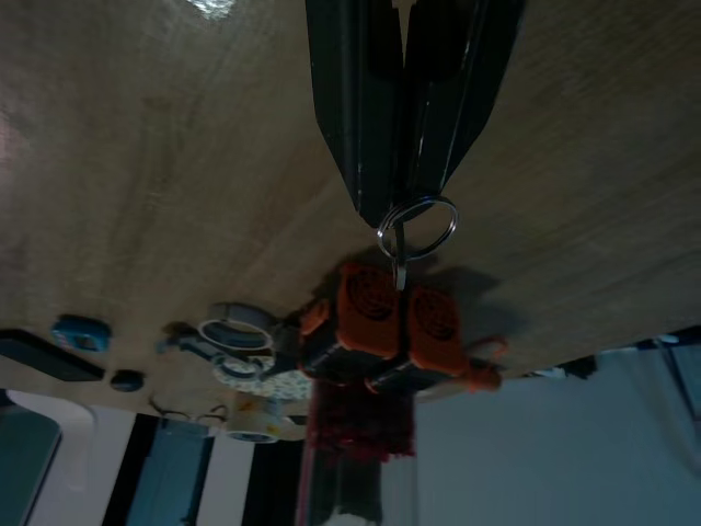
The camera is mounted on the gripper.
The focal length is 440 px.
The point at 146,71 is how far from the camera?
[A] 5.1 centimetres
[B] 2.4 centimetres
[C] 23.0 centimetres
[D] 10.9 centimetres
[C] 23.0 centimetres
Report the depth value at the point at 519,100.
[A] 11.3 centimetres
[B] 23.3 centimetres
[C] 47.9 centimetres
[B] 23.3 centimetres
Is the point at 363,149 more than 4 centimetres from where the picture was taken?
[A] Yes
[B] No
[A] Yes
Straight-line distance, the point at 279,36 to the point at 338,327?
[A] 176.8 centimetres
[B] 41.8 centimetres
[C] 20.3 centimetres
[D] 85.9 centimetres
[C] 20.3 centimetres
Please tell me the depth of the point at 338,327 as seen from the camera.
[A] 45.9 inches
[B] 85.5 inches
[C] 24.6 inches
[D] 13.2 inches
[D] 13.2 inches
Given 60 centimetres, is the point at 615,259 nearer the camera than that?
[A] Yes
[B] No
[A] Yes
